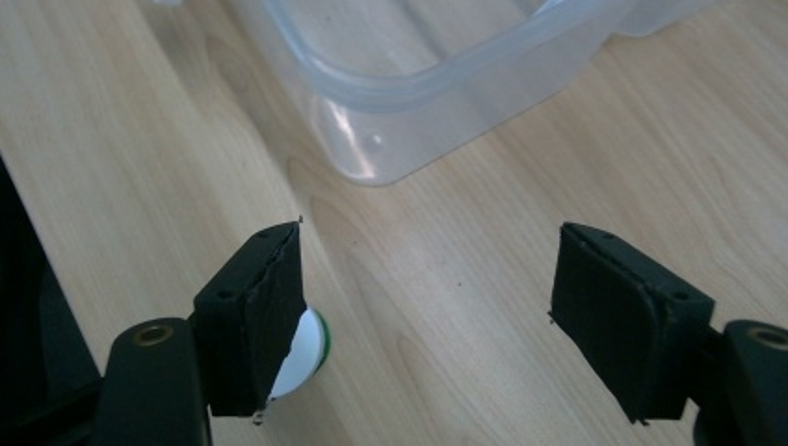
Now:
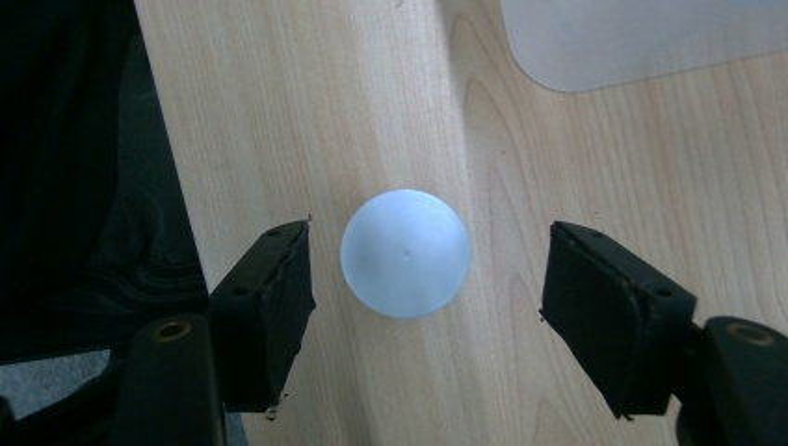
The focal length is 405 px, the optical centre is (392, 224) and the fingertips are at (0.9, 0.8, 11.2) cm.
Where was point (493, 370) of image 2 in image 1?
[411, 428]
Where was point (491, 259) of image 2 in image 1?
[376, 331]
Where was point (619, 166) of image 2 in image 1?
[447, 222]
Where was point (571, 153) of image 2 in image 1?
[407, 225]
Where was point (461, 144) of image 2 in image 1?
[320, 247]
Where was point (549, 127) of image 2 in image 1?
[383, 213]
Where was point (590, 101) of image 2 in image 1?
[406, 184]
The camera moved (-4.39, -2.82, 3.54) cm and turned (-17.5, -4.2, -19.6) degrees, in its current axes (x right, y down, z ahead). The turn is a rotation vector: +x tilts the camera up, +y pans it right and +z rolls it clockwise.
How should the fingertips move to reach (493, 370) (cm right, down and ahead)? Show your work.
In image 1: (411, 428)
Lens distortion: small
Corrected for the turn = (411, 428) rotated by (17.5, 4.2, 19.6) degrees = (394, 292)
Disparity in x = 394 − 493 = -99 px
Pixels from centre = 394 − 392 = 2 px
Depth = (focal length × move right − pixels from centre × move ahead) / disparity = (405 × (-4.39) − 2 × 3.54) / (-99) = (-1777.95 − 7.08) / (-99) = -1785.03 / (-99) = 18.0 cm
Right of the camera = (x − centre x) × depth / focal length = (493 − 392) × 18.0 / 405 = 4.5 cm
Down from the camera = (y − centre y) × depth / focal length = (370 − 224) × 18.0 / 405 = 6.5 cm
From the fingertips = (right, down, depth) − fingertips = (4.5, 6.5, 18.0) − (0.9, 0.8, 11.2) = (3.6, 5.7, 6.8) cm
Between the fingers? no
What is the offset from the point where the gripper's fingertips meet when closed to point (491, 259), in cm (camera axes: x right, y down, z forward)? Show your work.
In image 1: (376, 331)
Lens distortion: small
Corrected for the turn = (376, 331) rotated by (17.5, 4.2, 19.6) degrees = (392, 201)
Disparity in x = 392 − 491 = -99 px
Pixels from centre = 392 − 392 = 0 px
Depth = (focal length × move right − pixels from centre × move ahead) / disparity = (405 × (-4.39) − 0 × 3.54) / (-99) = (-1777.95 − 0) / (-99) = -1777.95 / (-99) = 18.0 cm
Right of the camera = (x − centre x) × depth / focal length = (491 − 392) × 18.0 / 405 = 4.4 cm
Down from the camera = (y − centre y) × depth / focal length = (259 − 224) × 18.0 / 405 = 1.6 cm
From the fingertips = (right, down, depth) − fingertips = (4.4, 1.6, 18.0) − (0.9, 0.8, 11.2) = (3.5, 0.8, 6.8) cm
Between the fingers? no
